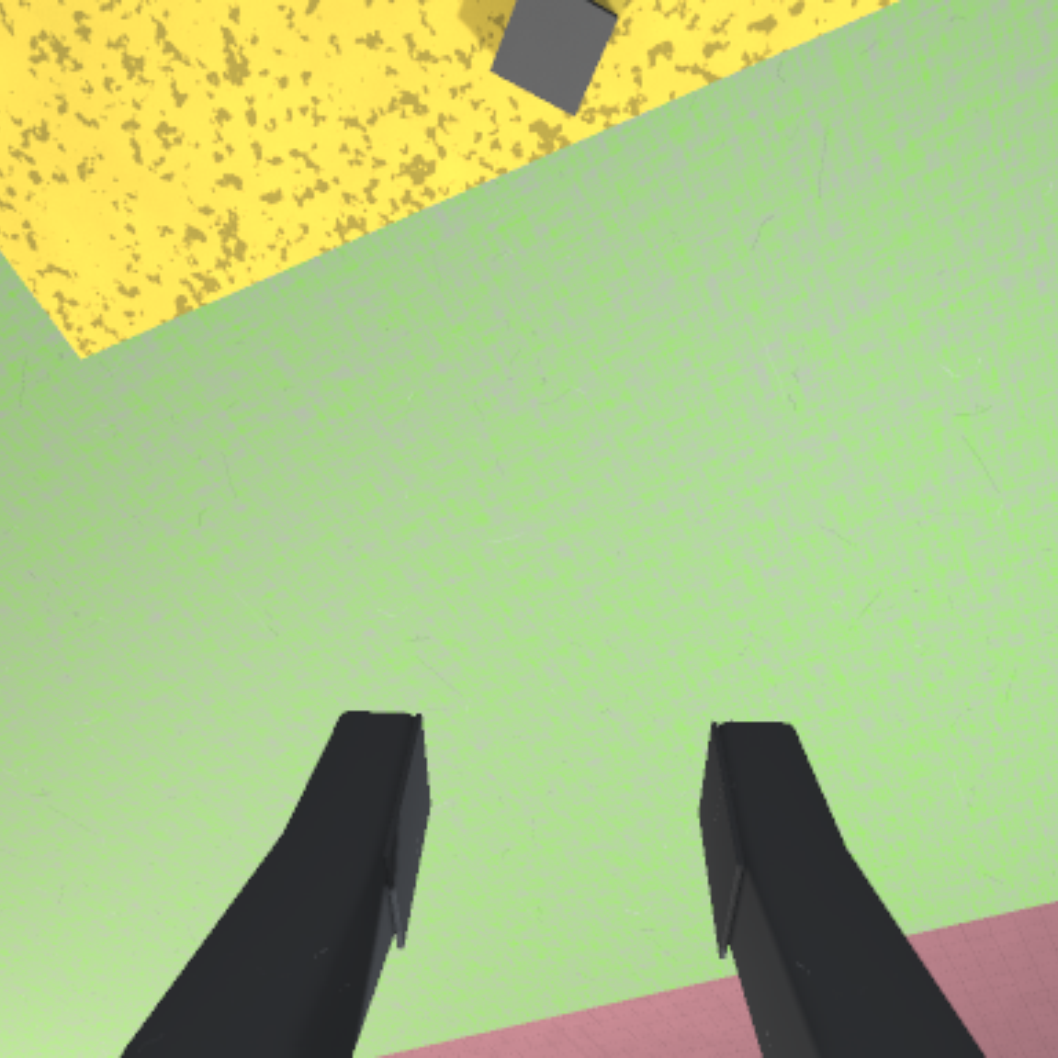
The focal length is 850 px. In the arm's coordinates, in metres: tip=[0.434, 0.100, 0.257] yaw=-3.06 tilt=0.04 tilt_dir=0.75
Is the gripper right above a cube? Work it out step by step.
Cube: pixel (555, 48)
Going straight down, the gripper lands at: (597, 248)
Gap right in the image ≈ -0.015 m
Gap up in the image ≈ 0.067 m
Image right, in the arm's axes = (cos(yaw), sin(yaw)) = (cos(-3.06), sin(-3.06)) = (-0.997, -0.082)
Image up, in the arm's axes = (-sin(yaw), cos(yaw)) = (0.082, -0.997)
Move = gap right × image right + gap up × image up = -0.015 × (-0.997, -0.082) + 0.067 × (0.082, -0.997) = (0.020, -0.066) m
New position = tip + move = (0.434, 0.100) + (0.020, -0.066) = (0.454, 0.034) m
Length of the move = √(0.020² + (-0.066)²) = 0.069 m
Lined up (within 0.02 m)? 0.069 ≥ 0.02, so no
